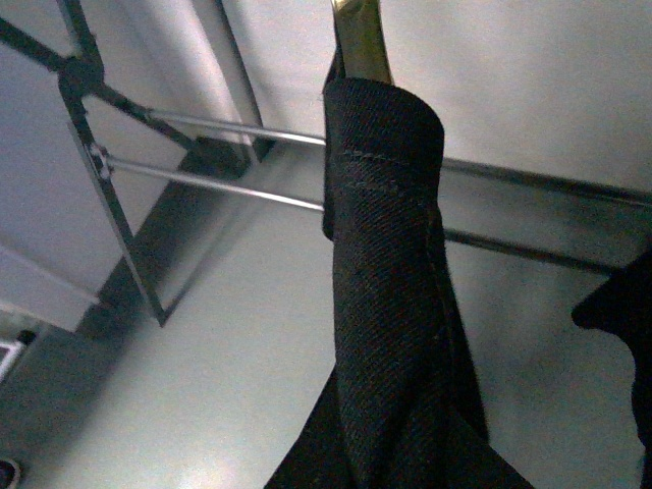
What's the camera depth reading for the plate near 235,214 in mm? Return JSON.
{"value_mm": null}
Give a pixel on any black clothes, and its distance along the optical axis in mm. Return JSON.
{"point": [392, 265], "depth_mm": 69}
